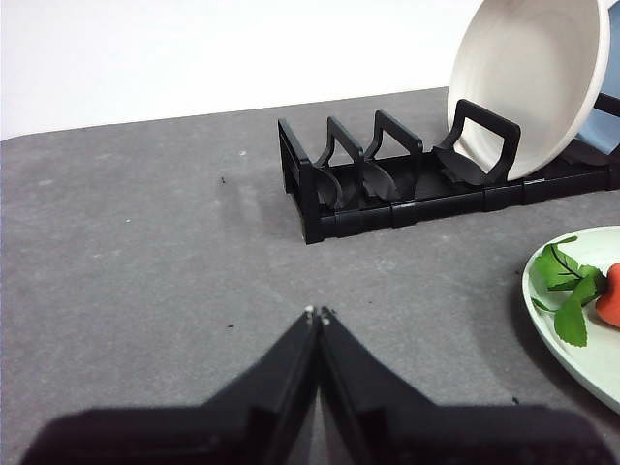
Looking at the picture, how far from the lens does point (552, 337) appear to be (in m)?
0.24

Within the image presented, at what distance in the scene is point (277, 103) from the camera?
0.76 m

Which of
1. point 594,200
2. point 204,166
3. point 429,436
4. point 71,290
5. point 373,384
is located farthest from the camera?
point 204,166

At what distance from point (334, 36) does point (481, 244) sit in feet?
1.65

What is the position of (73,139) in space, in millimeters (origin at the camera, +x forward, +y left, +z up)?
(655, 361, 140)

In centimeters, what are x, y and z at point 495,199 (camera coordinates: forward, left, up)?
(41.4, -16.7, 3.2)

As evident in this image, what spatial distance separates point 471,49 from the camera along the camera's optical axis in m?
0.48

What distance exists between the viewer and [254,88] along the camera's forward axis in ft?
2.42

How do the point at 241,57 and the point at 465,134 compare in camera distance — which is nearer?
the point at 465,134

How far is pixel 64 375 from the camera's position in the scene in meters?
0.27

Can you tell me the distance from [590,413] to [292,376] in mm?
221

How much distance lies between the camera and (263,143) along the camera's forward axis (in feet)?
1.96

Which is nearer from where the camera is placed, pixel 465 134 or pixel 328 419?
pixel 328 419

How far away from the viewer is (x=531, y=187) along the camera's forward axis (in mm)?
417

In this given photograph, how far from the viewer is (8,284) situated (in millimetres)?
355

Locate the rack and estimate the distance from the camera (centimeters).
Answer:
(408, 185), 45.1 centimeters

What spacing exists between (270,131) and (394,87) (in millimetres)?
289

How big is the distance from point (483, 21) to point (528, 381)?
0.38 metres
